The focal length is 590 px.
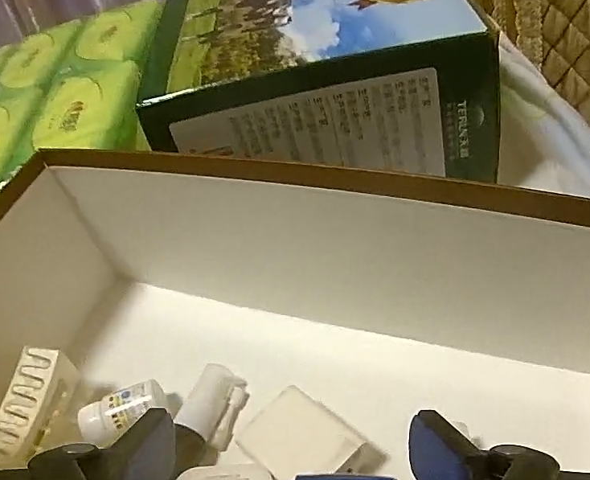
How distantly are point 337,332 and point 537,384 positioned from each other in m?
0.114

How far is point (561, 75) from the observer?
1.605 ft

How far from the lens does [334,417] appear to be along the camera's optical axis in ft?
0.885

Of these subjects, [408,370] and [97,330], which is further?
[97,330]

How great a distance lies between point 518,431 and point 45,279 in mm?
279

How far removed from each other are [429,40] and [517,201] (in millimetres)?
118

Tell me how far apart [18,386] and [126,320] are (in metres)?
0.092

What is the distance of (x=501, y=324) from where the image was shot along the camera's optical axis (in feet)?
0.908

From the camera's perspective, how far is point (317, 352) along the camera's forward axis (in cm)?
32.9

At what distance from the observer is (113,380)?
344mm

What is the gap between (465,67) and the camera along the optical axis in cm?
30.8

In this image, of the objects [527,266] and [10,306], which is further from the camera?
[10,306]

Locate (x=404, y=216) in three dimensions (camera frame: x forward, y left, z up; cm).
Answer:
(25.1, -4.6, 1.0)

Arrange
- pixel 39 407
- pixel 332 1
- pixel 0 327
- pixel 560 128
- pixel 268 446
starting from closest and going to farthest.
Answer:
pixel 268 446 < pixel 39 407 < pixel 0 327 < pixel 332 1 < pixel 560 128

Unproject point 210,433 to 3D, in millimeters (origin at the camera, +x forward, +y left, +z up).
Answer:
(292, 43, -98)

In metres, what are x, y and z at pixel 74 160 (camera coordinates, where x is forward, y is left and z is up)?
(0.321, 0.123, 0.046)

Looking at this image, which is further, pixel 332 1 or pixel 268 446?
pixel 332 1

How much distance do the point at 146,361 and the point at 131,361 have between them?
11 millimetres

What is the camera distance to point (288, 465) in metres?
0.257

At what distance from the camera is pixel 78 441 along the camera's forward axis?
0.311 meters

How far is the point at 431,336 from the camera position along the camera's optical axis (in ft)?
1.008

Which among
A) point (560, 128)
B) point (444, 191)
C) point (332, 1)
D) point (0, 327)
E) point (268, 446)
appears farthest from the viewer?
point (560, 128)

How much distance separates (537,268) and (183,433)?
184 millimetres
